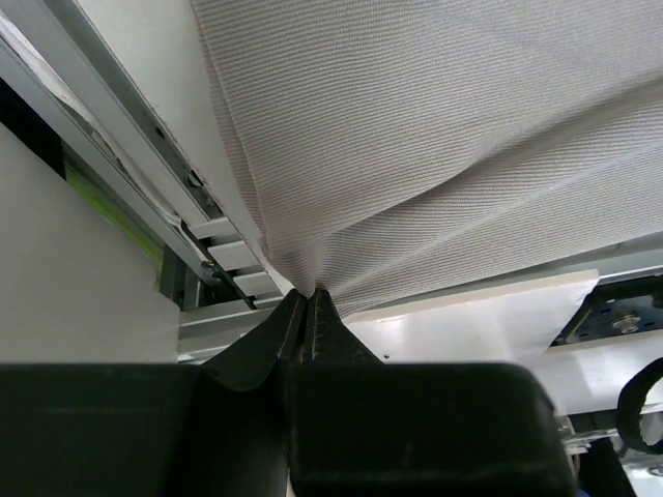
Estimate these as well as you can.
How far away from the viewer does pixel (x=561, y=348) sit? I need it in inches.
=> About 11.9 inches from the camera.
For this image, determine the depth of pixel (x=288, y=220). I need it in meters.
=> Estimated at 0.127 meters.
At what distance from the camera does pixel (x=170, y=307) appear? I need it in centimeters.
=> Approximately 23.9 centimeters.
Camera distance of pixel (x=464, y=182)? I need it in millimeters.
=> Maybe 128 millimeters.
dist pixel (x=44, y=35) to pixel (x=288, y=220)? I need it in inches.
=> About 3.1 inches apart.
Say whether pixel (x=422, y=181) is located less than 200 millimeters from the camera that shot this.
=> Yes.
